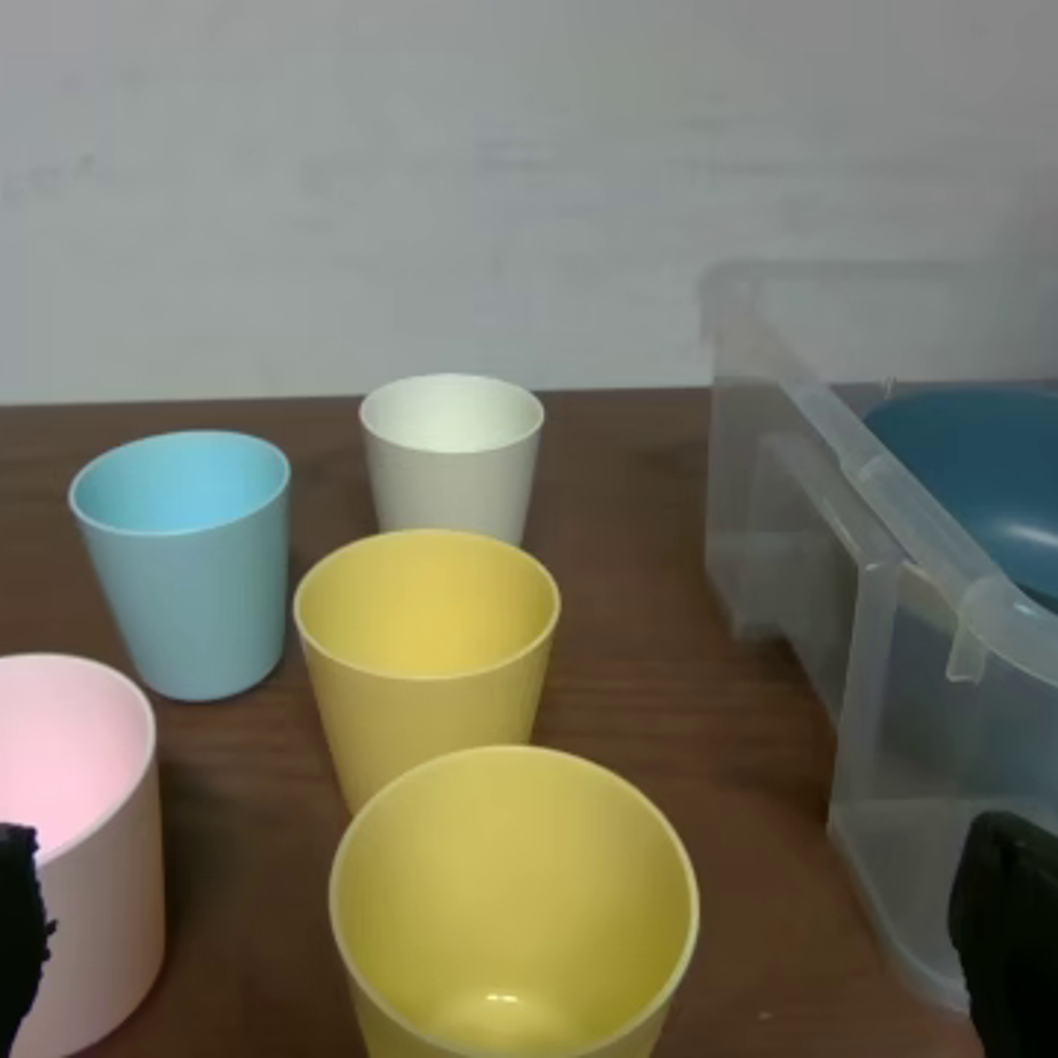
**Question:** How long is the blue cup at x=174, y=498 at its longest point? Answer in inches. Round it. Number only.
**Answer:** 4

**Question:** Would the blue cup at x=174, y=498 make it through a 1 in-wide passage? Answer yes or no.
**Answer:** no

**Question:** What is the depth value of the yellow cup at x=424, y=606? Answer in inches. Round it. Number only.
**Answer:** 13

